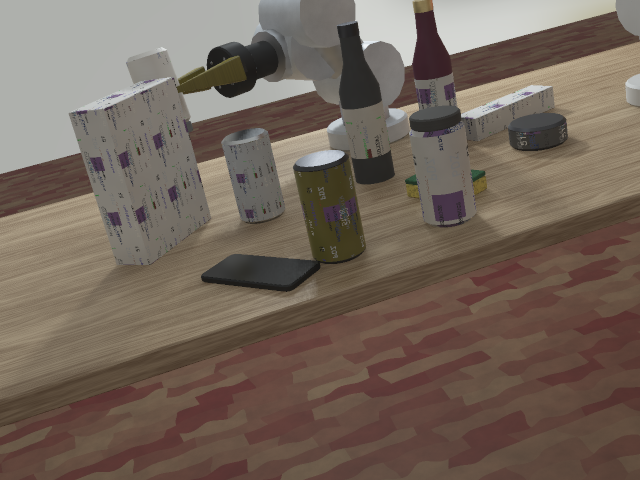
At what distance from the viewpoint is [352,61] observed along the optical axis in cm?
115.5

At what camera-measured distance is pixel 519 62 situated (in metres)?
5.259

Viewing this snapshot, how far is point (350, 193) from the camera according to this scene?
36.97 inches

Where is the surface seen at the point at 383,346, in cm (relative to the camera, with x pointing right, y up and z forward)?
(17.5, -29.3, 225.0)

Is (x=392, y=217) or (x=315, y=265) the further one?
(x=392, y=217)

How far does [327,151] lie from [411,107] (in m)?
0.674

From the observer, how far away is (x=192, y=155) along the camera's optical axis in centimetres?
116.8

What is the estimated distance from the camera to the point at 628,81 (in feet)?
4.327

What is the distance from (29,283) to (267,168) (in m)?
0.359

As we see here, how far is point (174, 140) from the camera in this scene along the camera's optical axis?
113.1cm

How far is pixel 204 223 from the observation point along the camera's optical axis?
1193 mm

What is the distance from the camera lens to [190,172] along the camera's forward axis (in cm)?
116.3

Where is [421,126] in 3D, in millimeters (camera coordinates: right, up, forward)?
(118, 132, 953)

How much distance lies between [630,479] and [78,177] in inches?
151.67

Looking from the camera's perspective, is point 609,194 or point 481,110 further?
point 481,110

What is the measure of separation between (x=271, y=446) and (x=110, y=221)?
3.286 feet

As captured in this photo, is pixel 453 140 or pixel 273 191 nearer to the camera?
pixel 453 140
